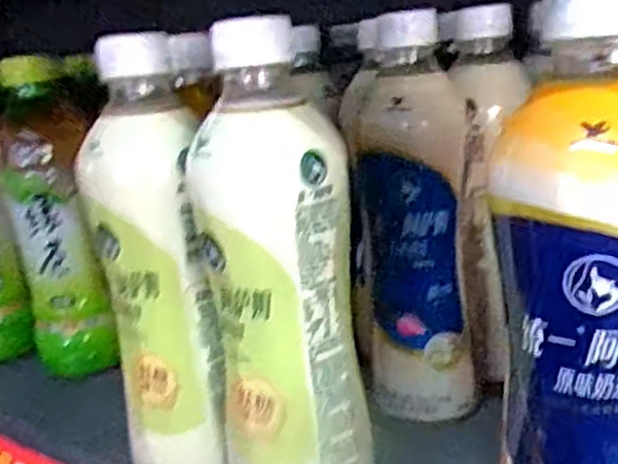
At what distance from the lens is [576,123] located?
18.8 cm

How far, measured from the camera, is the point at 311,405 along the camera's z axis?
0.916 feet

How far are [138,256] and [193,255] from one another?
0.02 m

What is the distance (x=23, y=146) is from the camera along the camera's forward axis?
0.46 meters

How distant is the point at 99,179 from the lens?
290 millimetres

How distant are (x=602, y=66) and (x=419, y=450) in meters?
0.25

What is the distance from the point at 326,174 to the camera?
261 mm

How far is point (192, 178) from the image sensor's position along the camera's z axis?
0.27 m

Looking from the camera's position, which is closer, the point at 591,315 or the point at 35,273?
the point at 591,315

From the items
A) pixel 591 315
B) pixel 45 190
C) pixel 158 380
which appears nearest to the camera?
pixel 591 315

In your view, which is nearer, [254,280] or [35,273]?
[254,280]

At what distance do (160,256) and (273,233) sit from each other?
68 mm

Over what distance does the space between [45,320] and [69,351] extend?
2.7 centimetres

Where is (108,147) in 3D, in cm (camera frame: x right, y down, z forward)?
(-8.1, -3.4, 28.7)

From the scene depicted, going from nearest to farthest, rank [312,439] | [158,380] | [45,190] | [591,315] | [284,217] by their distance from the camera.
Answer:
[591,315] → [284,217] → [312,439] → [158,380] → [45,190]

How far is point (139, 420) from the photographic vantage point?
1.074ft

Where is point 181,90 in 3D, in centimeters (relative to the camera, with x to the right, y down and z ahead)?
(-5.6, -6.2, 31.0)

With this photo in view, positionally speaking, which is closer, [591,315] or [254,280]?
[591,315]

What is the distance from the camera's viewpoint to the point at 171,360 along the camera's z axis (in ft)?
1.04

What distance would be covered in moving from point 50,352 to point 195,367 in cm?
21.1

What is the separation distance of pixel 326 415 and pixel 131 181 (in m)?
0.12

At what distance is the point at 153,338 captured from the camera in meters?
0.32

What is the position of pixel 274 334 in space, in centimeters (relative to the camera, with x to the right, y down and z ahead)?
(-1.4, 4.1, 27.4)
